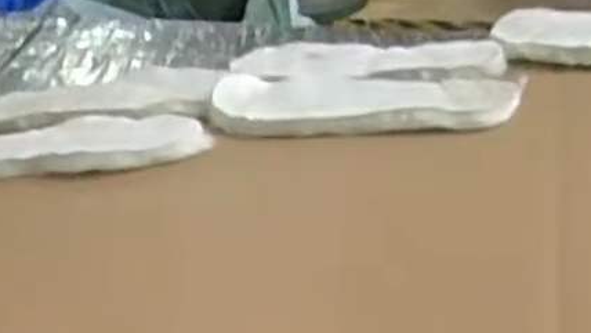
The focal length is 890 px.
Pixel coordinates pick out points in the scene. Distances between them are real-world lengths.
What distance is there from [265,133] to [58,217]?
192 millimetres

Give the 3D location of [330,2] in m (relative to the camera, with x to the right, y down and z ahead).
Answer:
(0.116, -0.539, 2.926)

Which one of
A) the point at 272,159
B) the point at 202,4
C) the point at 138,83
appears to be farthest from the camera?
the point at 202,4

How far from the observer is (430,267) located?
0.558 m

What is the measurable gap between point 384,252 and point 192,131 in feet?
0.866

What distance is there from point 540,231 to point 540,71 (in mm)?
261

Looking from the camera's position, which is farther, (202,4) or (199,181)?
(202,4)

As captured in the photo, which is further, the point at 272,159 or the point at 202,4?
the point at 202,4

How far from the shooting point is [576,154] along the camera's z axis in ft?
2.130

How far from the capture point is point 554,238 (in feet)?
1.792

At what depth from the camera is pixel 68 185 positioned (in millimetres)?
737

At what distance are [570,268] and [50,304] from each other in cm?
34.3

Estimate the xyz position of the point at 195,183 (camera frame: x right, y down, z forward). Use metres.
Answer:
(-0.079, 0.013, 0.702)

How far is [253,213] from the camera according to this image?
0.653 meters

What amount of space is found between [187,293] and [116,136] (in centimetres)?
24.8

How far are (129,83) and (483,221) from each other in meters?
0.451

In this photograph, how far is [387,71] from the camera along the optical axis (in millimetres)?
820

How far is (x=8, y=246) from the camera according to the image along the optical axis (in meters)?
0.659

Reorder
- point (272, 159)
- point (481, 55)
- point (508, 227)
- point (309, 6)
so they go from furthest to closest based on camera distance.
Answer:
point (309, 6)
point (481, 55)
point (272, 159)
point (508, 227)

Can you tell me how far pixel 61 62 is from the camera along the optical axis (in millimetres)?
1065

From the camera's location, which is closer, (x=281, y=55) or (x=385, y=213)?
(x=385, y=213)

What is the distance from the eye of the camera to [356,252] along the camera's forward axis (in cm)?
59.4

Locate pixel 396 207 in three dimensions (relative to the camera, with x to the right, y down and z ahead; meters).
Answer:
(0.072, 0.029, 0.624)
